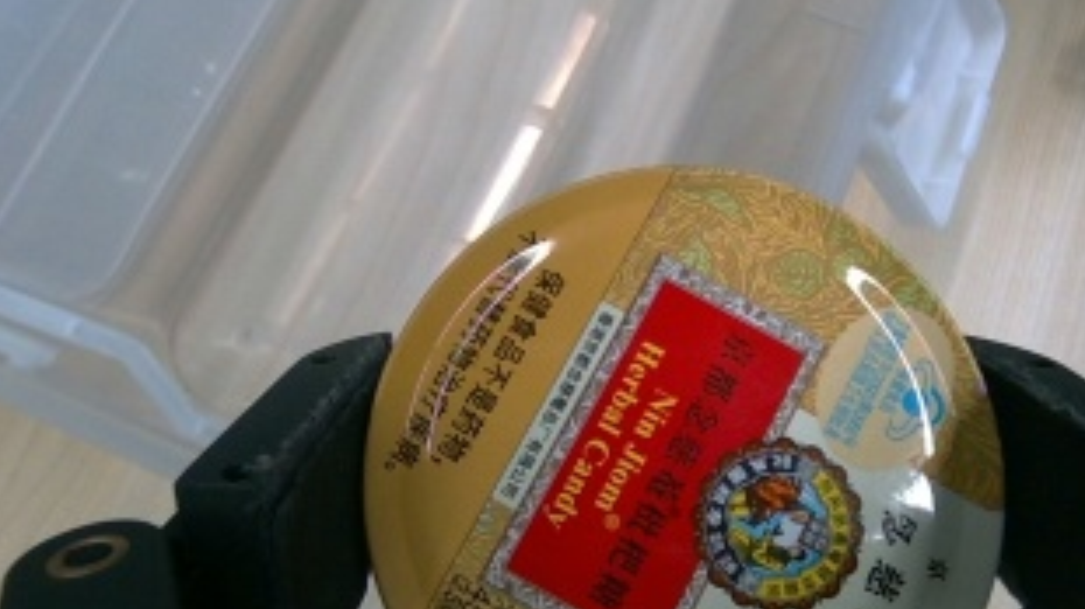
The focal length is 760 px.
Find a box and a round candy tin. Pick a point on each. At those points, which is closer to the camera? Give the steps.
Box: pixel (211, 113), depth ≈ 27.8 cm
Round candy tin: pixel (687, 481), depth ≈ 7.8 cm
Compare the depths: 7.8 < 27.8
Answer: round candy tin
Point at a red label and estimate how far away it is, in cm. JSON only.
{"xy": [701, 376], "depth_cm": 7.9}
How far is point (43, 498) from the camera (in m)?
0.244
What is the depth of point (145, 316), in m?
0.259
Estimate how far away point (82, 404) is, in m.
0.251
